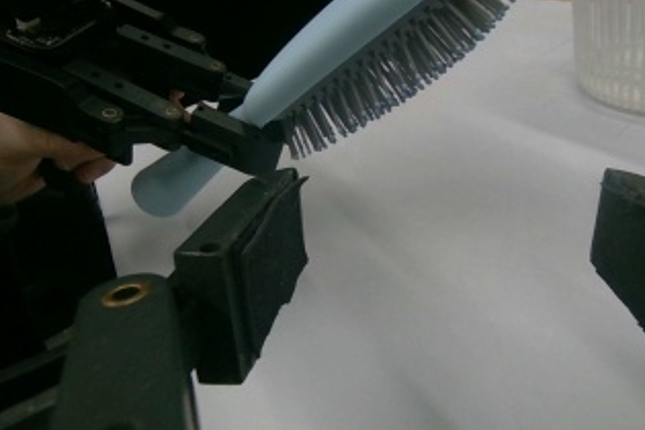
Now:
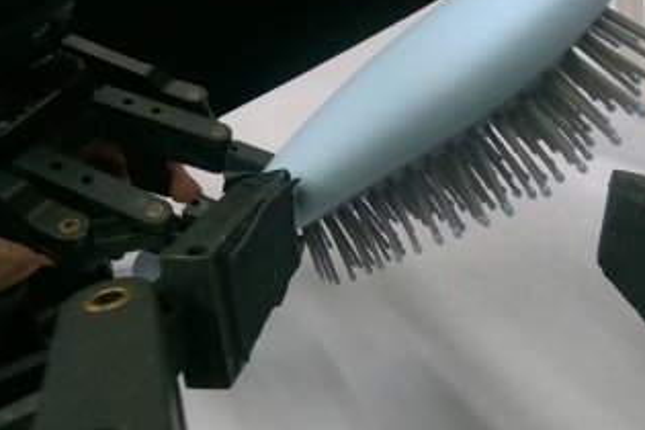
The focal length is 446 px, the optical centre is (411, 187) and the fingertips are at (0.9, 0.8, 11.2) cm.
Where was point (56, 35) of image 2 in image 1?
out of view
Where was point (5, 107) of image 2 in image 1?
[56, 27]
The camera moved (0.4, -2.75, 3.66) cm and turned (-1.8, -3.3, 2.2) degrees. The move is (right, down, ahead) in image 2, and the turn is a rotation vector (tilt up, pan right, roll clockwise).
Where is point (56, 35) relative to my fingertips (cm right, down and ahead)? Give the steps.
Match in image 1: out of view, so can't triangulate
Estimated depth ≈ 13.9 cm
Right of the camera = (x - centre x) * depth / focal length = (56 - 411) * 13.9 / 446 = -11.1 cm
Down from the camera = (y - centre y) * depth / focal length = (35 - 187) * 13.9 / 446 = -4.7 cm
From the fingertips = (right, down, depth) - fingertips = (-11.1, -4.7, 13.9) - (0.9, 0.8, 11.2) = (-12.0, -5.5, 2.7) cm
Is that point where the fingertips would close? no
